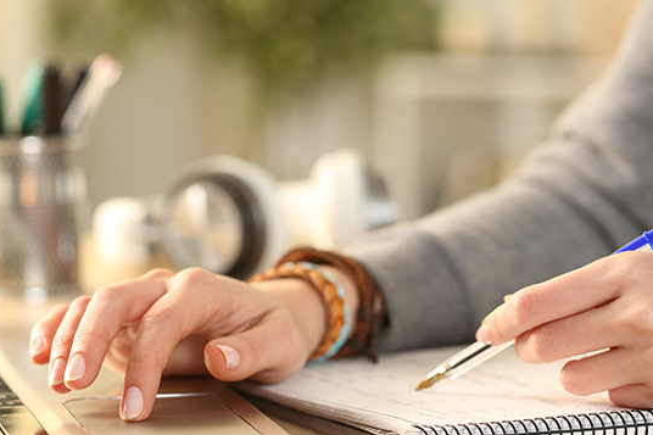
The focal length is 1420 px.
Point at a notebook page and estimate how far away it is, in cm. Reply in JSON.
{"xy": [431, 406], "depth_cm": 55.3}
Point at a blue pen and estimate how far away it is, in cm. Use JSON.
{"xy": [638, 244], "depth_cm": 56.7}
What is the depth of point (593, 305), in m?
0.546
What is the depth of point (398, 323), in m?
0.668
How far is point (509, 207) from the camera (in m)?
0.753
